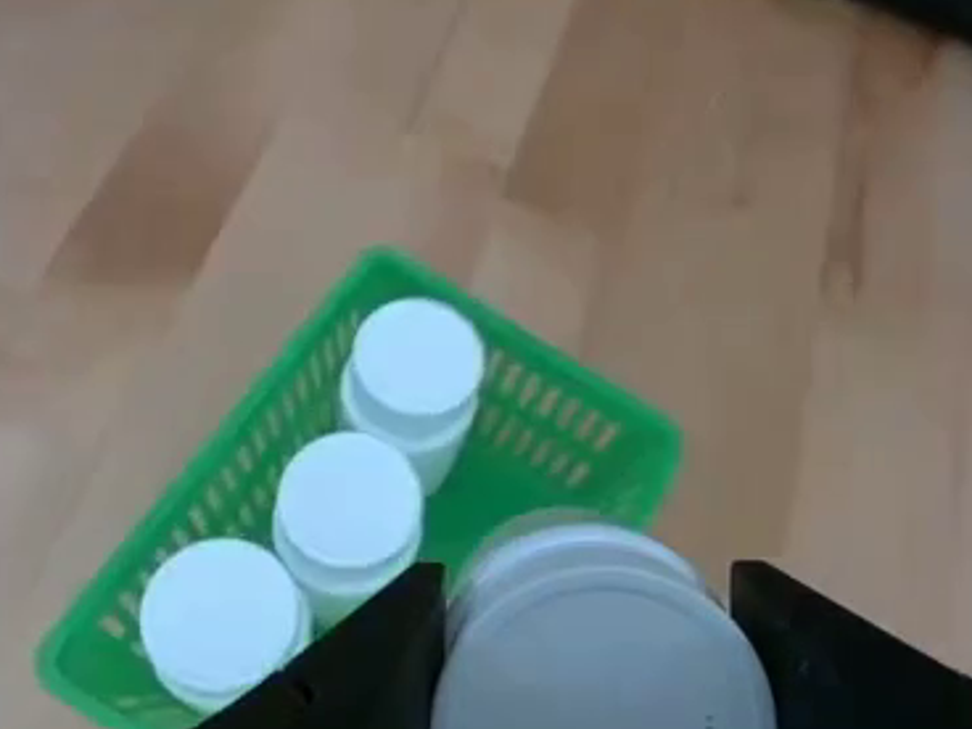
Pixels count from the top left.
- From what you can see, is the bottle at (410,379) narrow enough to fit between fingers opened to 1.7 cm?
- no
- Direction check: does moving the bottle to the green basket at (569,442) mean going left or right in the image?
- right
